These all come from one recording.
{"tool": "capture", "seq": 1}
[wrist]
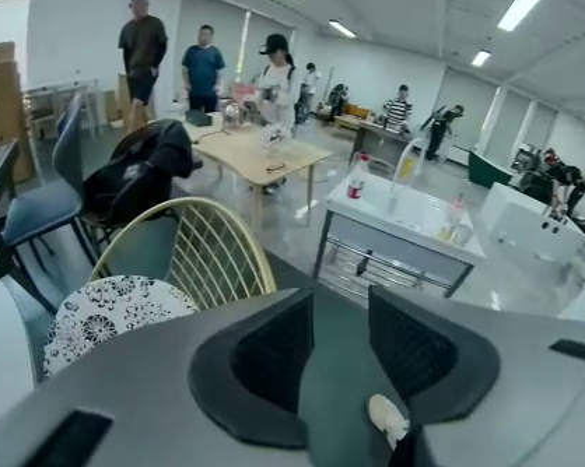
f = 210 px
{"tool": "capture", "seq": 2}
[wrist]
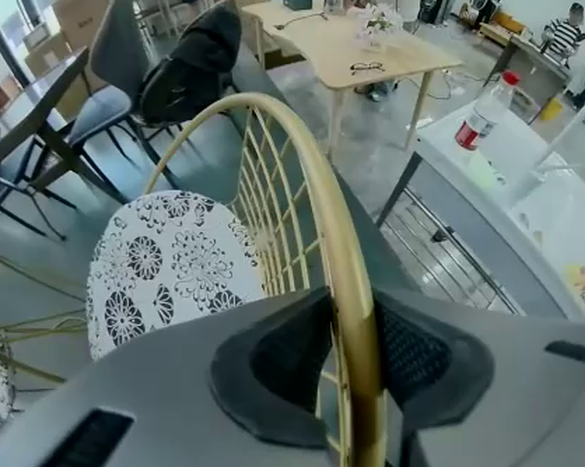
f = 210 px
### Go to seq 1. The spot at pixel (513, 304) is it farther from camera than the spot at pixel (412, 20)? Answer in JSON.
{"value": false}

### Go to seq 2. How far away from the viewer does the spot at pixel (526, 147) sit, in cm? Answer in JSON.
{"value_cm": 35}

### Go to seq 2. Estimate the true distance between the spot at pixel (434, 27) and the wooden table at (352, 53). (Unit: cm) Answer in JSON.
{"value_cm": 417}

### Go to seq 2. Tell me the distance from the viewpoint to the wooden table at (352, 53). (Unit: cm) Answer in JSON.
{"value_cm": 64}

